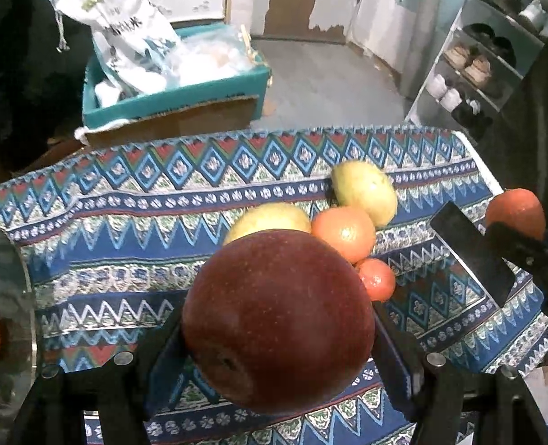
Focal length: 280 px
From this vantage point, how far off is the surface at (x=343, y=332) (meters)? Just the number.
0.076

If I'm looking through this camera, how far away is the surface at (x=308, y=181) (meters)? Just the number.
0.319

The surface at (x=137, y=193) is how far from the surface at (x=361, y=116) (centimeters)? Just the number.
105.7

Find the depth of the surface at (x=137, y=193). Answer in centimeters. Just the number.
26.4

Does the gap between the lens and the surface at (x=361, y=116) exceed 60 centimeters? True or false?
true

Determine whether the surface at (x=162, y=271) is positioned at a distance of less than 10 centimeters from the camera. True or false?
false

